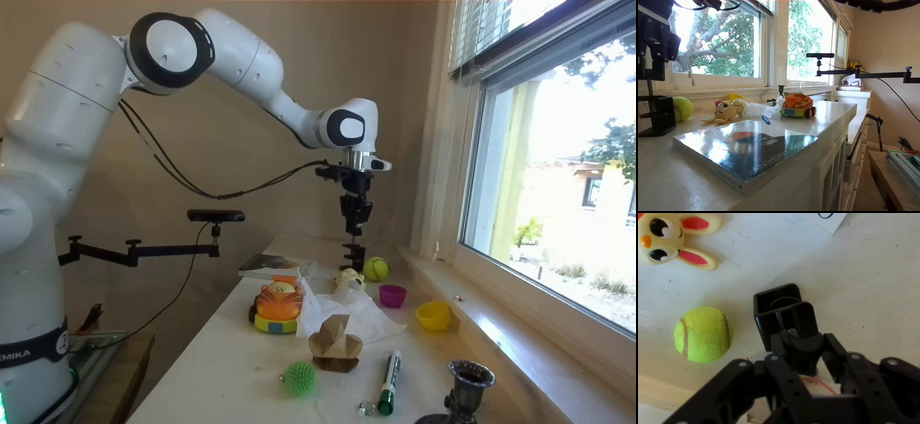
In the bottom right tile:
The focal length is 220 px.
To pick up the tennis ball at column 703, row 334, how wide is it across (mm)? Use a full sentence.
The physical width of the tennis ball at column 703, row 334 comes out to 59 mm.

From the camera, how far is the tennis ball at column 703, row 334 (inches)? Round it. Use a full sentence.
The tennis ball at column 703, row 334 appears at a camera distance of 8 in.

